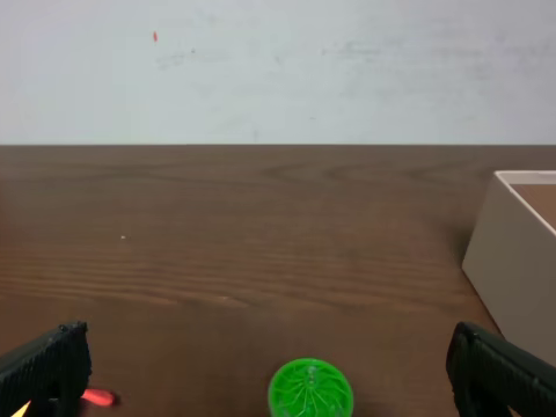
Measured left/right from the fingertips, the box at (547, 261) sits 0.184 metres right.
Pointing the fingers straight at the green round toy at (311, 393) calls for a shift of 0.029 metres right and 0.125 metres down.
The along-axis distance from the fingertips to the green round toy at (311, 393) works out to 0.082 metres.
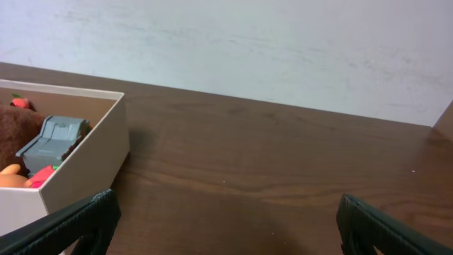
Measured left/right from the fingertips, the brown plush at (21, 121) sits 0.245 metres left.
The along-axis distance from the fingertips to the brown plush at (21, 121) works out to 0.178 metres.
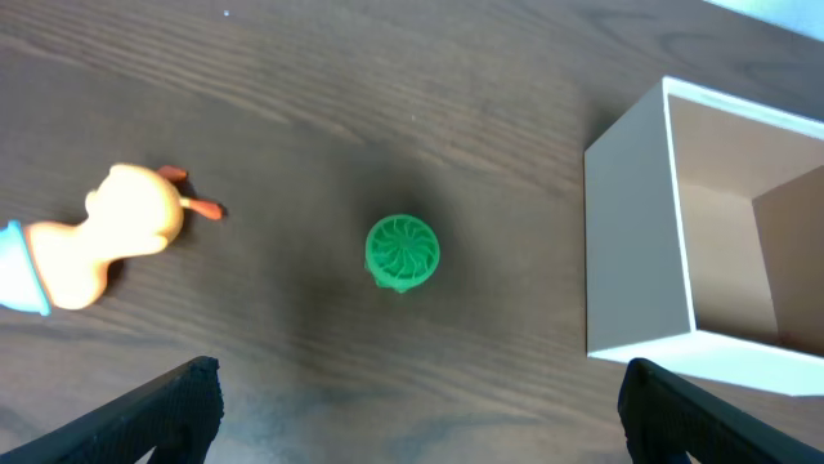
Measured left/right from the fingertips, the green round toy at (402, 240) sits 0.009 metres left.
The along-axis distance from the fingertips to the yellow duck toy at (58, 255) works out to 0.129 metres.
